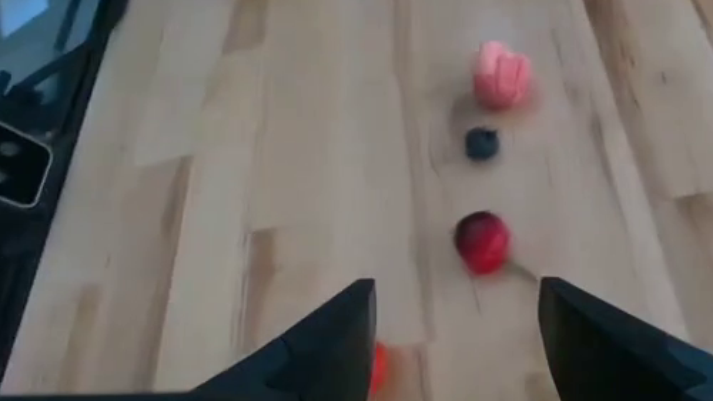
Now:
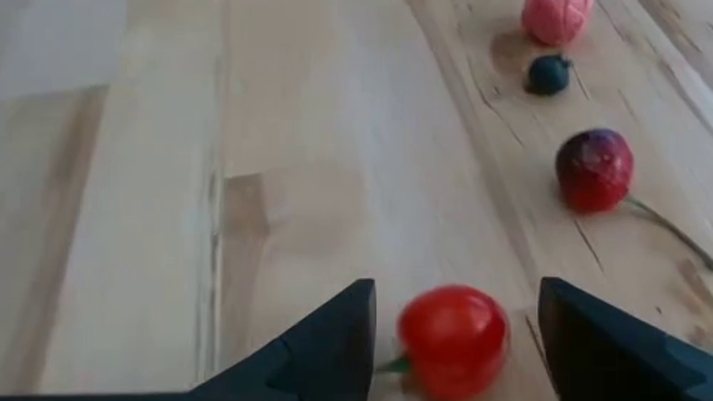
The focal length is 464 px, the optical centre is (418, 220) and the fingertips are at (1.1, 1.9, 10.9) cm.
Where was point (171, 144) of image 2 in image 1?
[225, 202]
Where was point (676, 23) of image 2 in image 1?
[627, 73]
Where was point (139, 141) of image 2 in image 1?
[207, 199]
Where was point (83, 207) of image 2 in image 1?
[177, 248]
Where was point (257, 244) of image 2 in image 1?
[267, 283]
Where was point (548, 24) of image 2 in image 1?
[486, 98]
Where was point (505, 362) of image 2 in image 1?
[398, 387]
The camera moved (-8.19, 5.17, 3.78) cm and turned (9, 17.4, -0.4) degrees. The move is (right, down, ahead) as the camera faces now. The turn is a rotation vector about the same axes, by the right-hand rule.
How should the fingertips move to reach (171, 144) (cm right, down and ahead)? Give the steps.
Match in image 1: (225, 202)
Lens distortion: small
Without the rotation = (225, 202) rotated by (-9, -17.4, 0.4) degrees = (26, 277)
Shift in x = 26 - 171 = -145 px
Pixels from centre = 26 - 418 = -392 px
Depth = (focal length * move right - pixels from centre * move ahead) / shift = (464 * (-8.19) - (-392) * 3.78) / (-145) = (-3800.16 - (-1481.76)) / (-145) = -2318.4 / (-145) = 16.0 cm
Right of the camera = (x - centre x) * depth / focal length = (171 - 418) * 16.0 / 464 = -8.5 cm
Down from the camera = (y - centre y) * depth / focal length = (144 - 220) * 16.0 / 464 = -2.6 cm
Offset = (right, down, depth) - fingertips = (-8.5, -2.6, 16.0) - (1.1, 1.9, 10.9) = (-9.6, -4.5, 5.1) cm
Would the fingertips close on that exact spot? no
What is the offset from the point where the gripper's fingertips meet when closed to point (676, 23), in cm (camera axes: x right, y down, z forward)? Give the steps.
Match in image 1: (627, 73)
Lens distortion: small
Without the rotation = (627, 73) rotated by (-9, -17.4, 0.4) degrees = (470, 160)
Shift in x = 470 - 676 = -206 px
Pixels from centre = 470 - 418 = 52 px
Depth = (focal length * move right - pixels from centre * move ahead) / shift = (464 * (-8.19) - 52 * 3.78) / (-206) = (-3800.16 - 196.56) / (-206) = -3996.72 / (-206) = 19.4 cm
Right of the camera = (x - centre x) * depth / focal length = (676 - 418) * 19.4 / 464 = 10.8 cm
Down from the camera = (y - centre y) * depth / focal length = (23 - 220) * 19.4 / 464 = -8.2 cm
Offset = (right, down, depth) - fingertips = (10.8, -8.2, 19.4) - (1.1, 1.9, 10.9) = (9.7, -10.1, 8.5) cm
Would the fingertips close on that exact spot? no
